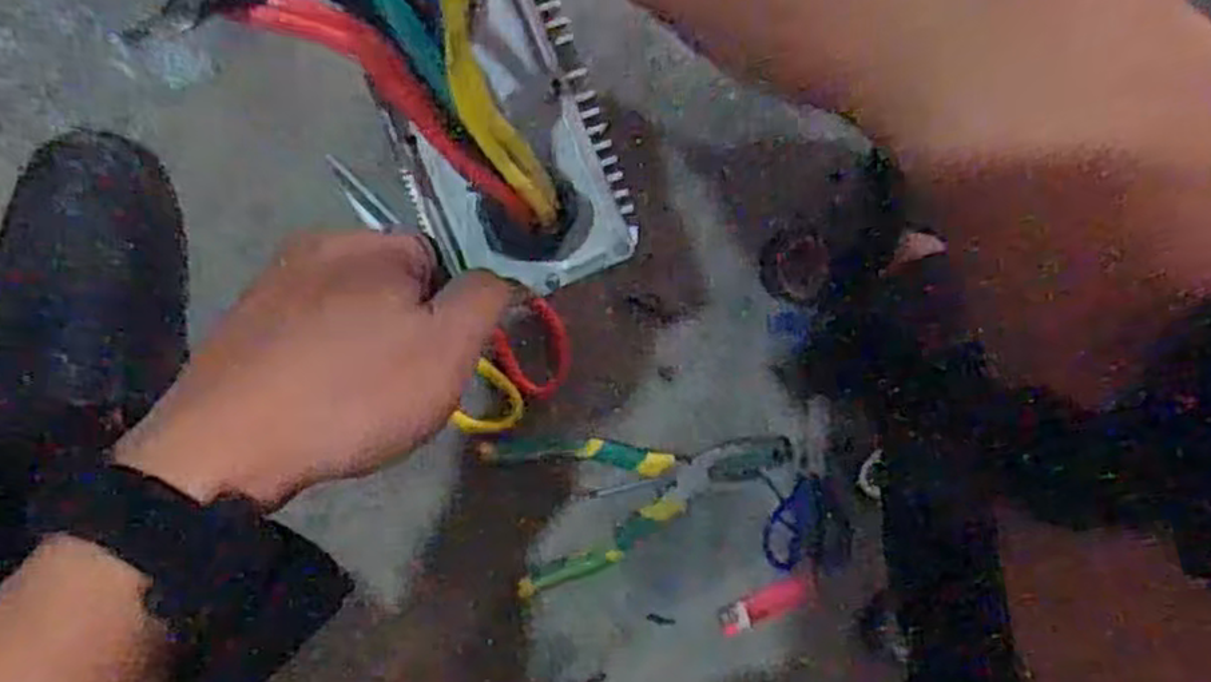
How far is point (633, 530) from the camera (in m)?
0.718
